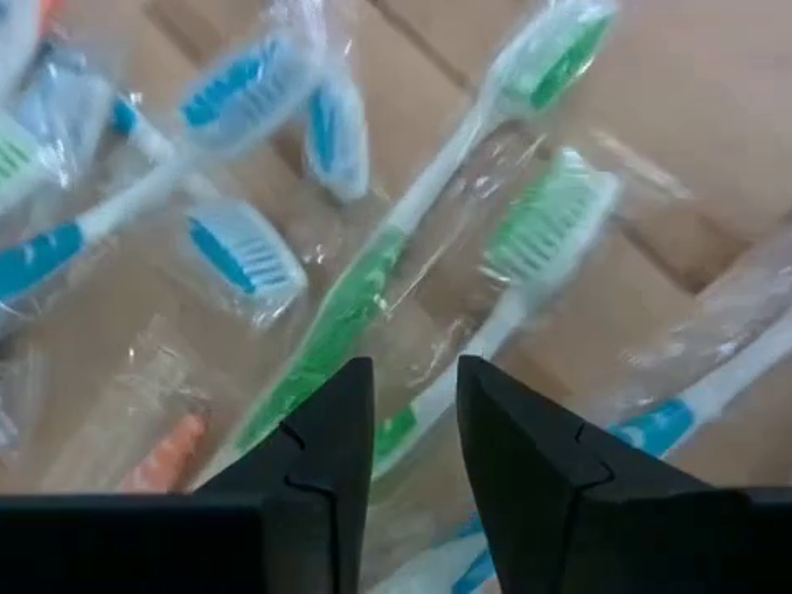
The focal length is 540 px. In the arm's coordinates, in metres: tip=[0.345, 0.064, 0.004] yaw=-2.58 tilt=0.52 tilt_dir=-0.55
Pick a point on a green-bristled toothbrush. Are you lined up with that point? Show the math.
Green-bristled toothbrush: pixel (510, 264)
Spot straight below the gripper: (433, 382)
Error right in the picture ≈ 0.017 m
Error up in the picture ≈ 0.026 m
Picture right, in the arm's axes = (cos(yaw), sin(yaw)) = (cos(-2.58), sin(-2.58)) = (-0.846, -0.533)
Picture up, in the arm's axes = (-sin(yaw), cos(yaw)) = (0.533, -0.846)
Move = error right × picture right + error up × picture up = 0.017 × (-0.846, -0.533) + 0.026 × (0.533, -0.846) = (-0.001, -0.031) m
Target = tip + move = (0.345, 0.064) + (-0.001, -0.031) = (0.344, 0.033) m
Length of the move = √((-0.001)² + (-0.031)²) = 0.031 m
Lined up (within 0.02 m)? 0.031 ≥ 0.02, so no
